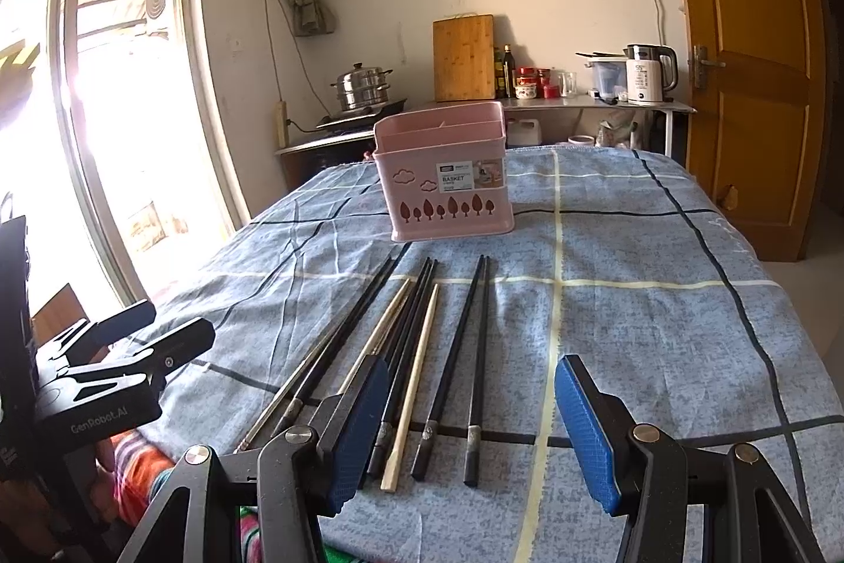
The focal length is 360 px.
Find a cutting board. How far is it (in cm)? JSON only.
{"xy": [462, 43], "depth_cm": 150.6}
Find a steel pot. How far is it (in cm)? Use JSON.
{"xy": [361, 88], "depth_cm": 146.2}
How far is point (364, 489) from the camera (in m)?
0.172
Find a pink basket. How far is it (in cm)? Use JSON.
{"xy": [439, 159], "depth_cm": 37.6}
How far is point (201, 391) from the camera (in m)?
0.240
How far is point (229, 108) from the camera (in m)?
1.217
